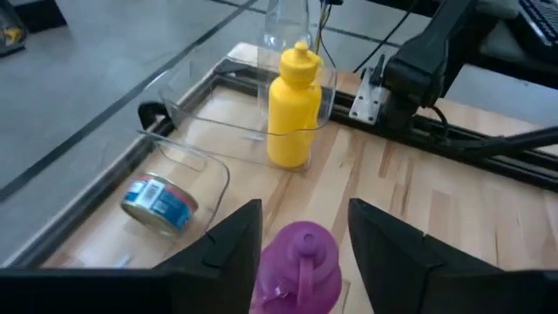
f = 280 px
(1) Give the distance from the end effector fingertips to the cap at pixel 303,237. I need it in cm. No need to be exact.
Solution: Approximately 8cm.
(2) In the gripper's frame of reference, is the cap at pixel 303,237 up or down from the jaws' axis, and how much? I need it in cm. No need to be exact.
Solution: Down: 6cm.
